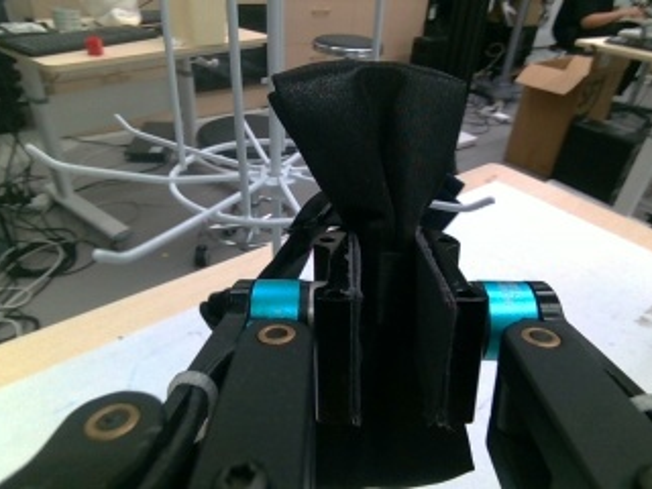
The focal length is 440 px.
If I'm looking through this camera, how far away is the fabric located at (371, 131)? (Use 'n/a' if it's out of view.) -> Around 0.09 m.
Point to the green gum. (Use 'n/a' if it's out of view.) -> n/a
